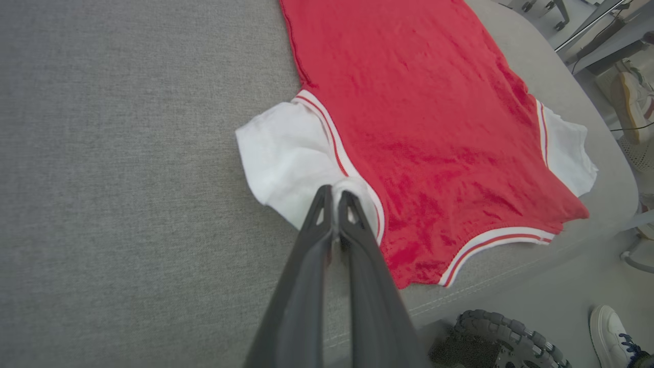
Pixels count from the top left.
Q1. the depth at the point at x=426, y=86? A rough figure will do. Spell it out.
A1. Twenty-seven centimetres

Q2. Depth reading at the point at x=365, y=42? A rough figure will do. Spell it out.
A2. Twenty-six centimetres

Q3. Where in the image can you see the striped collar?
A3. x=489, y=239

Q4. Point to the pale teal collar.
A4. Not in view

